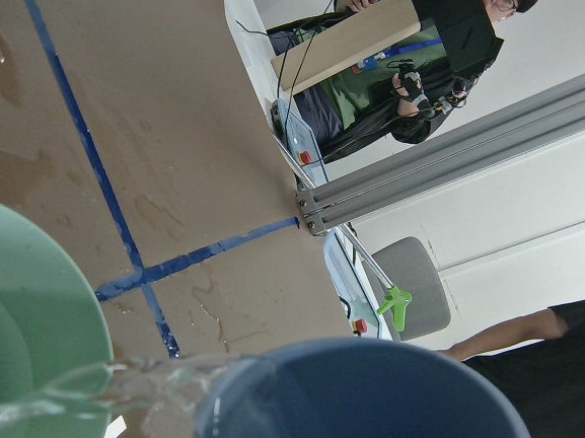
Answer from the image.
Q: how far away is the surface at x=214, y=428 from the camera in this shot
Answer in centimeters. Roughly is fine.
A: 20 cm.
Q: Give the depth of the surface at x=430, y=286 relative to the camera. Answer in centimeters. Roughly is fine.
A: 217 cm.
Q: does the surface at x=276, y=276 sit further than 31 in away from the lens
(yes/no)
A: No.
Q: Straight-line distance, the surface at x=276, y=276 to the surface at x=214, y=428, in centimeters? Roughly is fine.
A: 31 cm.
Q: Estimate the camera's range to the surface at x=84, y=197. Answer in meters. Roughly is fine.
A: 0.29 m.
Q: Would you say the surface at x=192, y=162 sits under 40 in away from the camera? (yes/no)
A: Yes.
